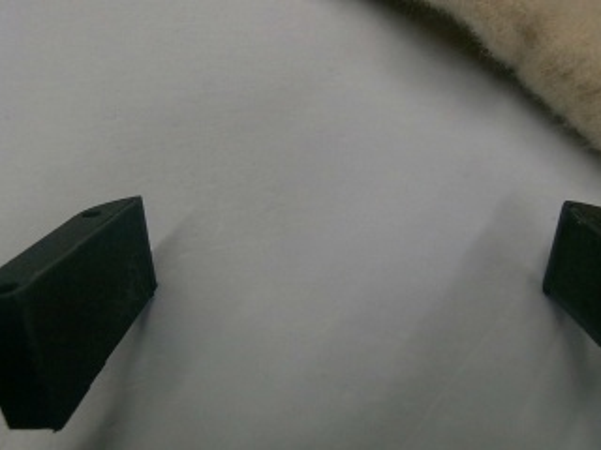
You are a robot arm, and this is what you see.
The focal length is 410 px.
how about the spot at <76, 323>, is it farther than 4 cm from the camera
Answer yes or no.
Yes
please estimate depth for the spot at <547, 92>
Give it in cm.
11.1 cm
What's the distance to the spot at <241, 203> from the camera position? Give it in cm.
10.6 cm
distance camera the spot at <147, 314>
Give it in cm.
9.5 cm
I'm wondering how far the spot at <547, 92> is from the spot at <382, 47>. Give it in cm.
5.0 cm
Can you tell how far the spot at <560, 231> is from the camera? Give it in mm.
81 mm
